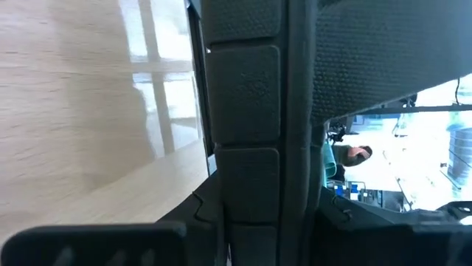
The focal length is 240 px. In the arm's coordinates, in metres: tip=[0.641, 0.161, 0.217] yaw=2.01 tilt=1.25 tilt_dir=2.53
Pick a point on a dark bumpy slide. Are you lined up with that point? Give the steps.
Dark bumpy slide: at (250, 96)
Going straight down, the gripper lands at: (157, 175)
Error right in the image ≈ -0.051 m (measured in the arm's xy plane; from this camera angle, the point appears right of the landing spot)
Error up in the image ≈ 0.022 m
Image right, in the arm's axes = (cos(yaw), sin(yaw)) = (cos(2.01), sin(2.01)) = (-0.425, 0.905)
Image up, in the arm's axes = (-sin(yaw), cos(yaw)) = (-0.905, -0.425)
Move = error right * image right + error up * image up = -0.051 * (-0.425, 0.905) + 0.022 * (-0.905, -0.425) = (0.002, -0.056) m
Target = tip + move = (0.641, 0.161) + (0.002, -0.056) = (0.643, 0.105) m
Distance to move = sqrt(0.002^2 + (-0.056)^2) = 0.056 m
Lined up (within 0.02 m)? 0.056 >= 0.02, so no
